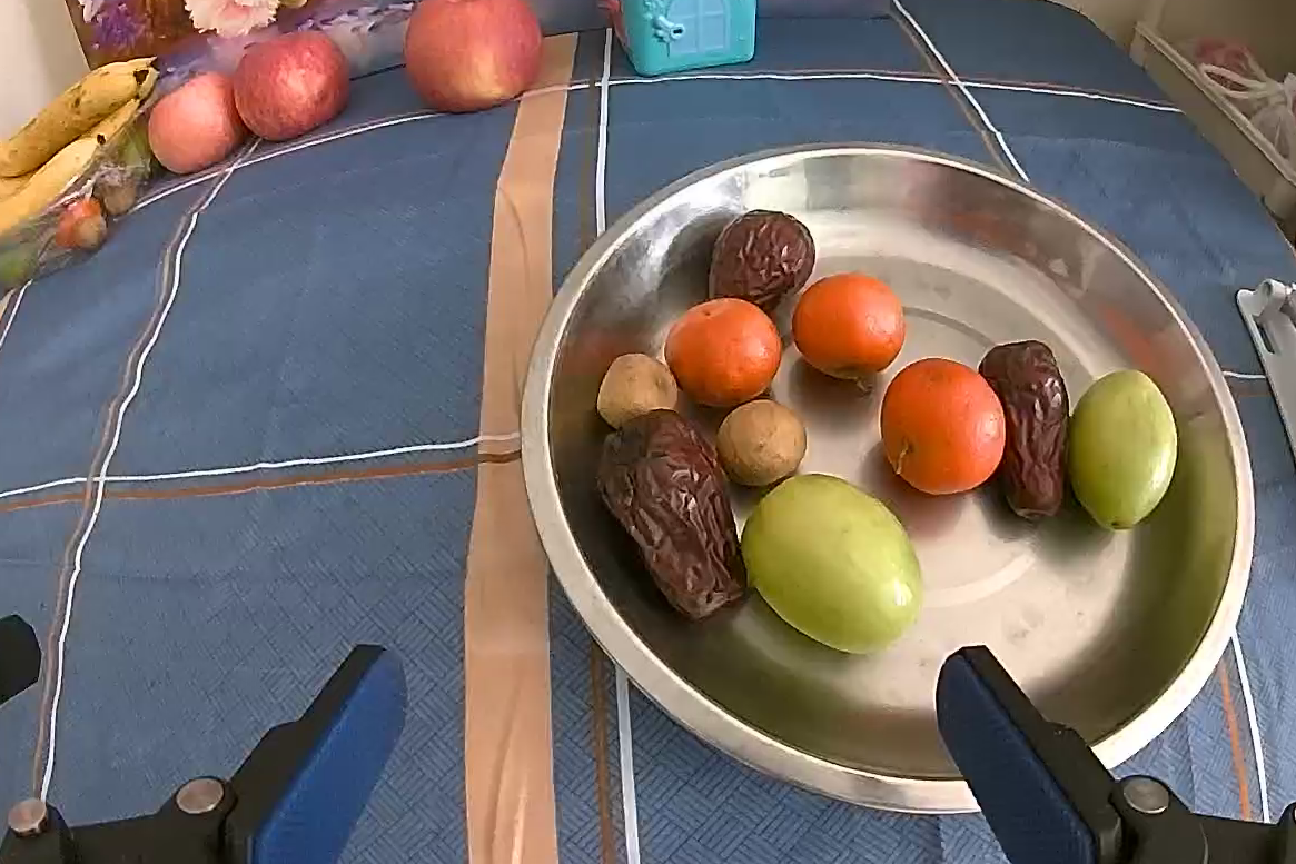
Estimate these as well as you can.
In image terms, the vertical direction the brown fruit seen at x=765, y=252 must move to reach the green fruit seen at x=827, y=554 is down.
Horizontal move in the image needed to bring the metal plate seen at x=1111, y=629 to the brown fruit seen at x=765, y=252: left.
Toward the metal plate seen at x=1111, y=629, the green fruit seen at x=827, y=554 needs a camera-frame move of 9.5 cm right, 2.8 cm down and 0.9 cm forward.
